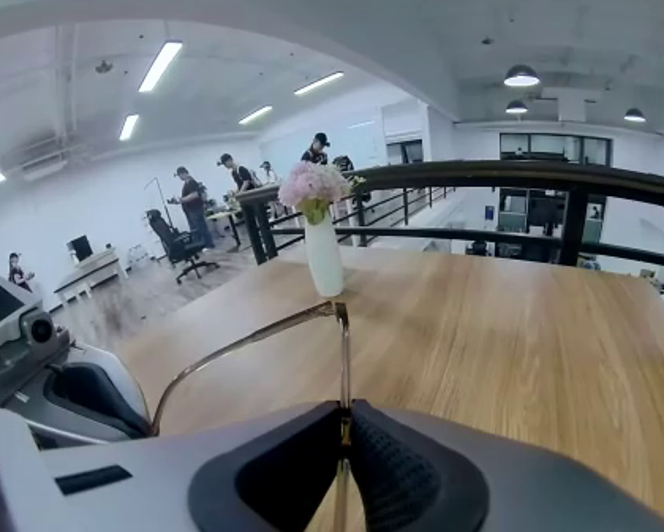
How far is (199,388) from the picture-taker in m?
0.34

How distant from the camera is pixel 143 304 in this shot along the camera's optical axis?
282.6 centimetres

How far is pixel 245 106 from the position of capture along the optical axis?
4906mm

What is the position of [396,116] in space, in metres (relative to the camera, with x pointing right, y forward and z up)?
(1.265, 4.411, 3.084)

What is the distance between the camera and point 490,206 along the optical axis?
5038mm

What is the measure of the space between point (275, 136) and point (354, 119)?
197.1 centimetres

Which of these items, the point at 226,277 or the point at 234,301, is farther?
the point at 226,277

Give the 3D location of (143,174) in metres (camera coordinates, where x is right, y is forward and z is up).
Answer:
(-3.931, 4.194, 1.934)

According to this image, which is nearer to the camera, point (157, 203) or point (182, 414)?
point (182, 414)

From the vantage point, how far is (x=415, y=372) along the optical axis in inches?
11.96

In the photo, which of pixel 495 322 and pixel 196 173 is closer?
pixel 495 322

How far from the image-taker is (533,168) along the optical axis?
1.657 ft

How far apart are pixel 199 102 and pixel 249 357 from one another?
5.71 meters

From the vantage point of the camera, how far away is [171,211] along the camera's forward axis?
13.603 feet

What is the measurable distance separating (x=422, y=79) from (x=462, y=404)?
4202 millimetres

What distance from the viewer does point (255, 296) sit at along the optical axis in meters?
0.63

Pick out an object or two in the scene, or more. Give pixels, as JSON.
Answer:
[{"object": "thin wire glasses", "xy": [343, 350]}]

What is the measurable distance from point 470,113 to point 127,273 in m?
8.29
